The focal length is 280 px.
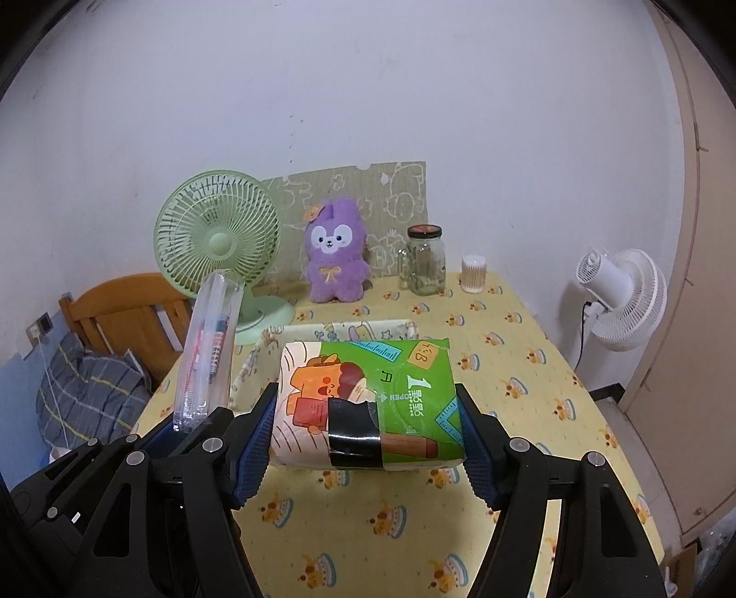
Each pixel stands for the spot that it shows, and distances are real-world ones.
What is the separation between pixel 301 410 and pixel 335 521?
212mm

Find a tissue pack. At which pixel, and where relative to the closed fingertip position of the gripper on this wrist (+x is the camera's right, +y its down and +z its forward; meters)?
(368, 395), offset (0.000, -0.008, -0.030)

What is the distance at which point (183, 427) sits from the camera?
0.108 meters

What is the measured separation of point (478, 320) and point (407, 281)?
0.619ft

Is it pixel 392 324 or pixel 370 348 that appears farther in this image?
pixel 392 324

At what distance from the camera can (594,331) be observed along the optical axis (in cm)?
58.1

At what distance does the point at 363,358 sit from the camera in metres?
0.109

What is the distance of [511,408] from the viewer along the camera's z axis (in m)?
0.317

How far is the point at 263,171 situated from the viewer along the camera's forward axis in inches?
22.36

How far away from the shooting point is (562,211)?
595mm

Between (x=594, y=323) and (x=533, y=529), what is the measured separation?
79.2cm

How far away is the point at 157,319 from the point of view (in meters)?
0.752

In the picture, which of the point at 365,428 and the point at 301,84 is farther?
the point at 301,84

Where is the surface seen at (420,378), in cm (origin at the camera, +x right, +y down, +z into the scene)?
(2.0, 2.3, 10.2)

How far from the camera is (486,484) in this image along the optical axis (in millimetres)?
67

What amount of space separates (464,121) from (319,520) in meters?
0.752

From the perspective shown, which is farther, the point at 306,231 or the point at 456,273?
the point at 456,273

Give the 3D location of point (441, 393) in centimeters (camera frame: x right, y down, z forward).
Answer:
(2.8, 2.9, 9.8)
